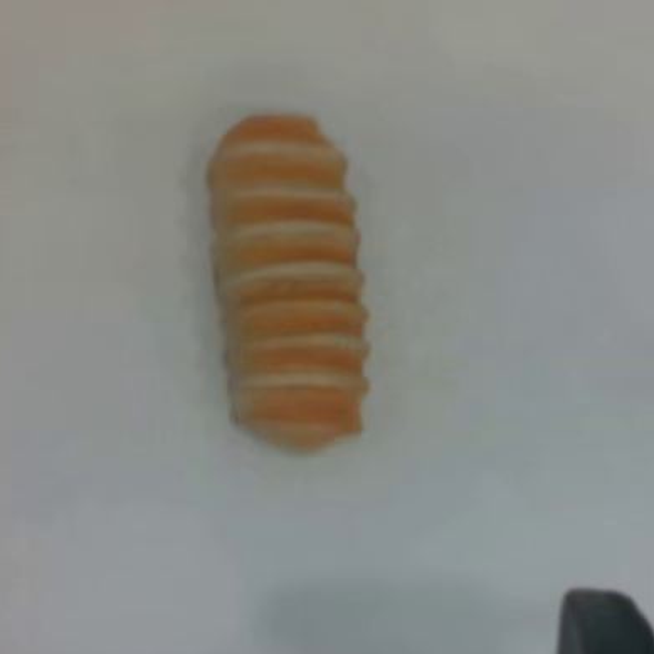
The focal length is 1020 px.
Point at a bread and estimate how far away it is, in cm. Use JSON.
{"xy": [284, 251], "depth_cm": 41.5}
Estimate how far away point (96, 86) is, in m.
0.46
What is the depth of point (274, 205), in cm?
42.0
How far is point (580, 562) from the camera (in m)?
0.45
